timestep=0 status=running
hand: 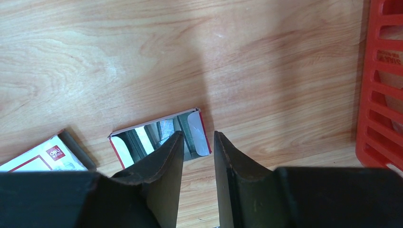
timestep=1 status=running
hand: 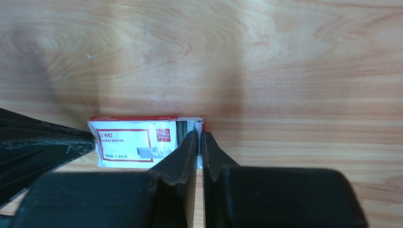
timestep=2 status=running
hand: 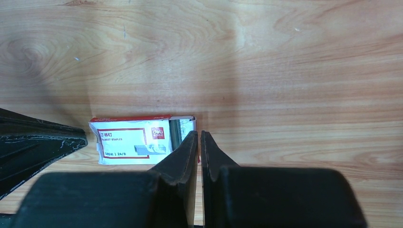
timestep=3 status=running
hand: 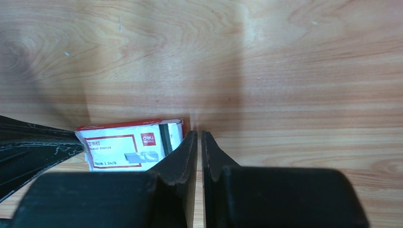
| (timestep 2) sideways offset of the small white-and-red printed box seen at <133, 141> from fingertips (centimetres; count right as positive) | -5 |
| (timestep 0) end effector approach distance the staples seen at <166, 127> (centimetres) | 1 |
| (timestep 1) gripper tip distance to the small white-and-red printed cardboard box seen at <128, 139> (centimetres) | 5 |
